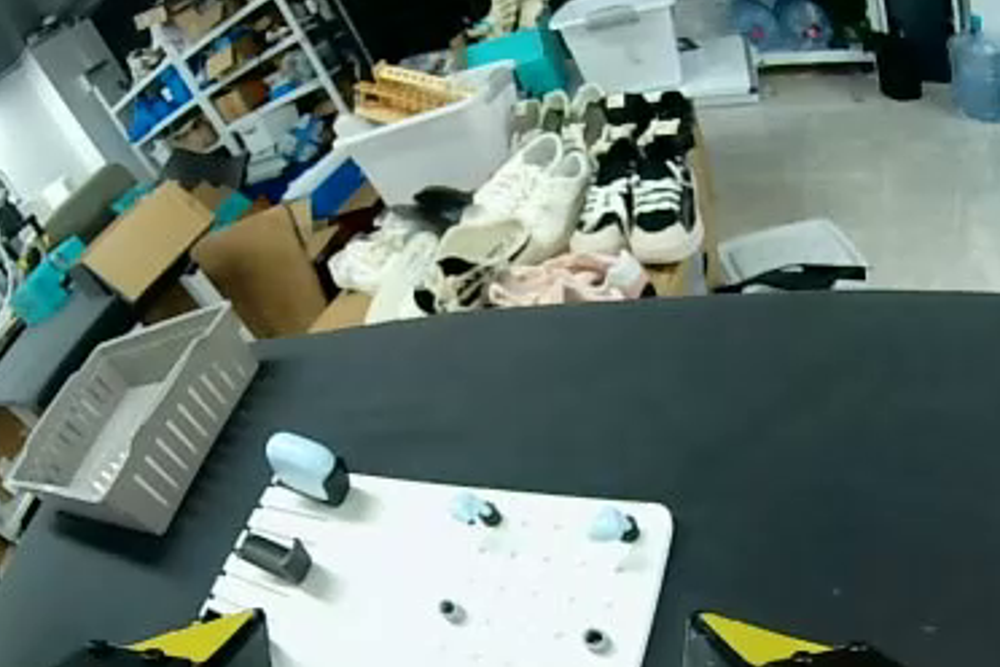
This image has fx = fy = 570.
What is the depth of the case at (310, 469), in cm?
37.2
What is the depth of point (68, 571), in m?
0.488
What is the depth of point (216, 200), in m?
2.939
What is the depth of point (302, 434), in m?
0.464
